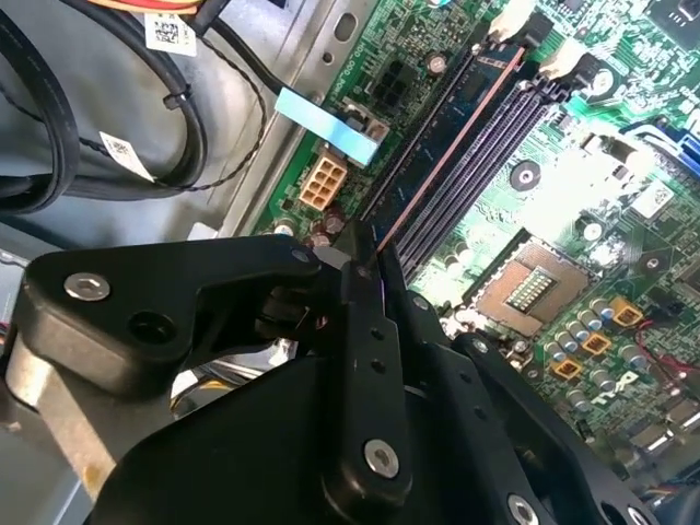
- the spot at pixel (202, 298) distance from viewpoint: 83 millimetres
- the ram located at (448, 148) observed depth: 145 millimetres
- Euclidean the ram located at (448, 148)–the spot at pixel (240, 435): 115 millimetres
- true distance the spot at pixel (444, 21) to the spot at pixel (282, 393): 125 millimetres
